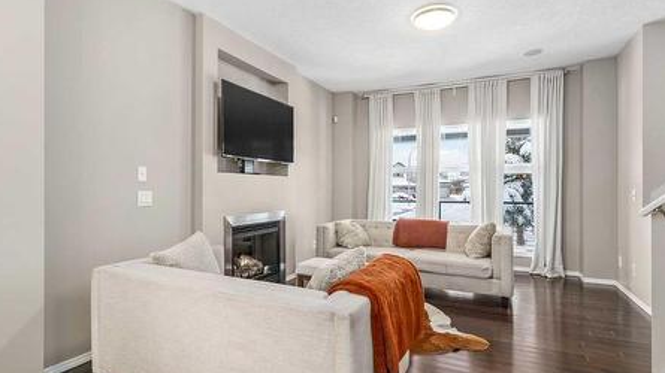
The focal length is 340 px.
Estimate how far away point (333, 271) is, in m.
1.725
